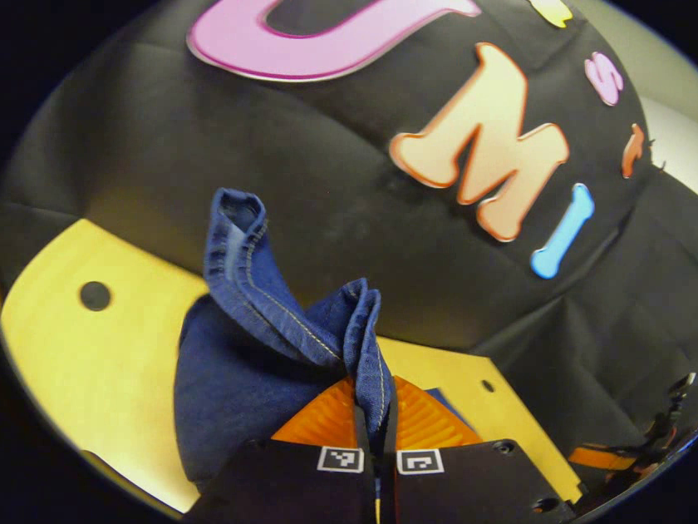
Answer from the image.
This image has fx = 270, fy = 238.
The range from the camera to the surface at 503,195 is 14.4 inches.
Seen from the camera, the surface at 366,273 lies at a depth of 17.2 inches.
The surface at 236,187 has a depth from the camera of 12.5 inches.
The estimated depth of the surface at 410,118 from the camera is 11.0 inches.
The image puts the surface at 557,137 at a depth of 11.8 inches.
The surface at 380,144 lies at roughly 11.8 inches from the camera.
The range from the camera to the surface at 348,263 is 16.5 inches.
